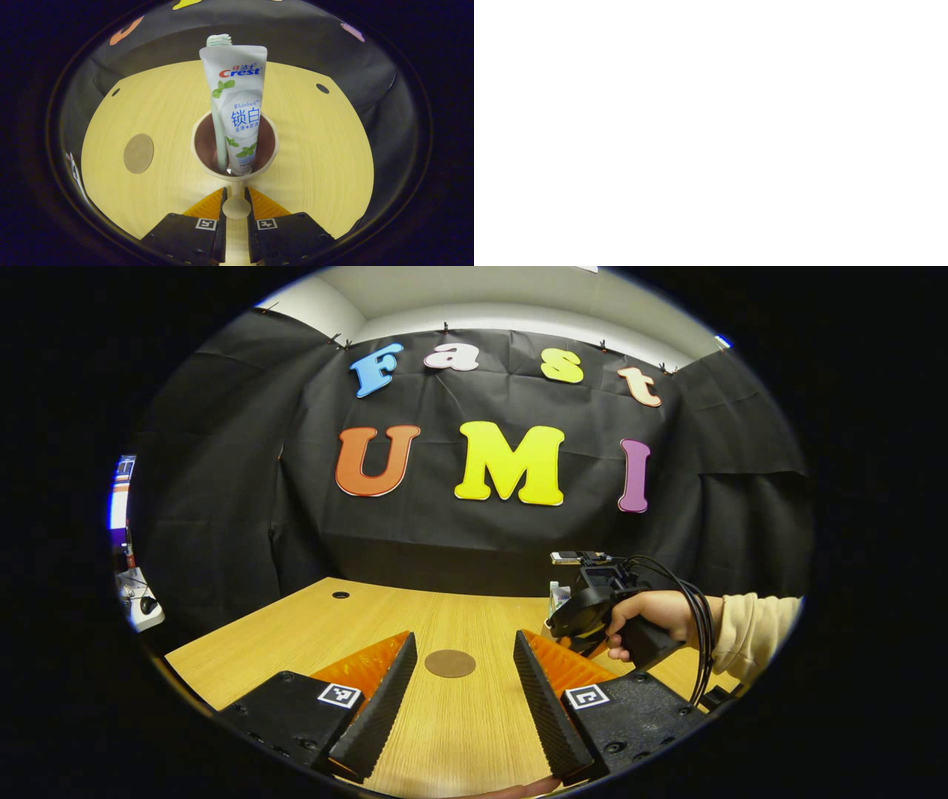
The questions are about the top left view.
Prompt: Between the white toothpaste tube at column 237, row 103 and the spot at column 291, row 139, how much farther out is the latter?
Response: around 12.8 cm

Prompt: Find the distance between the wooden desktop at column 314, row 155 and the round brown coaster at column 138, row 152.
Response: around 35.2 cm

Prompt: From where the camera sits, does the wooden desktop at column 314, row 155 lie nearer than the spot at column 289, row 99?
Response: yes

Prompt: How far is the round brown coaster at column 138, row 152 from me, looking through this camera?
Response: around 17.6 cm

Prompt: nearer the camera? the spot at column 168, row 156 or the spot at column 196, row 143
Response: the spot at column 196, row 143

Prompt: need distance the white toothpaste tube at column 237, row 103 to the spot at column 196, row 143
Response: around 6.1 cm

